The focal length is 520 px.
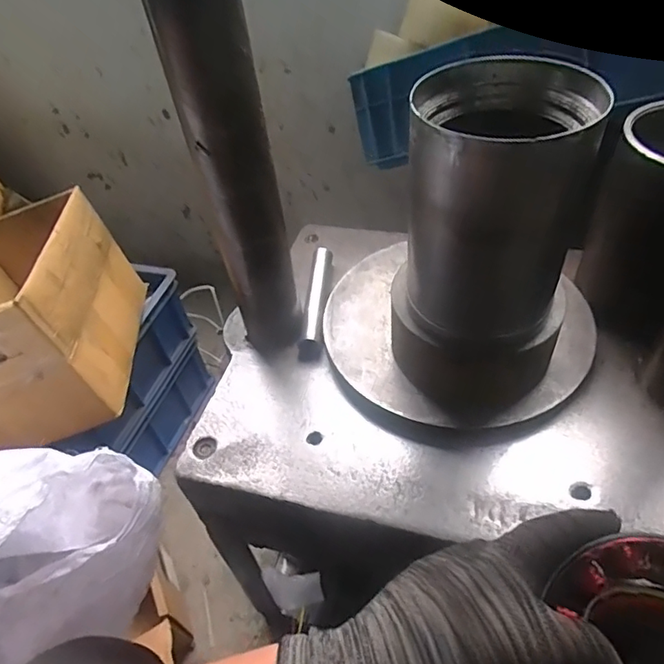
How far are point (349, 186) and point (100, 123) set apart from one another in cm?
58.4

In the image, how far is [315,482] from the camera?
442 mm

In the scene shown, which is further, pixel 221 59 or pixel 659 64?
pixel 659 64

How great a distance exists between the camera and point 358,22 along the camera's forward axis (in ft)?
2.997

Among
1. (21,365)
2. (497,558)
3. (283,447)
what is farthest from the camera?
(21,365)

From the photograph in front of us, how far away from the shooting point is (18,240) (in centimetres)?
77.5

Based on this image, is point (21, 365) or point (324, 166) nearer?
point (21, 365)

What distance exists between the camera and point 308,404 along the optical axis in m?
0.500

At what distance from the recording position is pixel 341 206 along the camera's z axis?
1.117 metres

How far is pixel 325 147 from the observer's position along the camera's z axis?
103.9 cm

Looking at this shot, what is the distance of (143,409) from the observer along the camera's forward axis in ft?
2.875

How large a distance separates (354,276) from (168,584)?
0.524 m

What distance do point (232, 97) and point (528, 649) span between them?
378 mm

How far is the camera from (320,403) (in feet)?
1.638

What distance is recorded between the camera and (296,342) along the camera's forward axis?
1.799 feet

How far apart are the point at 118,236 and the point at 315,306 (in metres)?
0.991

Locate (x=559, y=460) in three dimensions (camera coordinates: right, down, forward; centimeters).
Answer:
(19.2, 10.8, 43.8)

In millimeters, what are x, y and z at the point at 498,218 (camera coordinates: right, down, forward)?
(106, -72, 328)

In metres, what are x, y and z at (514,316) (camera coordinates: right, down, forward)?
(0.139, -0.012, 0.393)

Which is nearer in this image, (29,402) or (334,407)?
(334,407)

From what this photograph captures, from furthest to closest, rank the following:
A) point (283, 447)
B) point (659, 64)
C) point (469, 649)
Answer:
point (659, 64)
point (283, 447)
point (469, 649)

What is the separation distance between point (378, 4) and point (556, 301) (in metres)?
0.721

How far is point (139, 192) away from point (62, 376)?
81.4cm
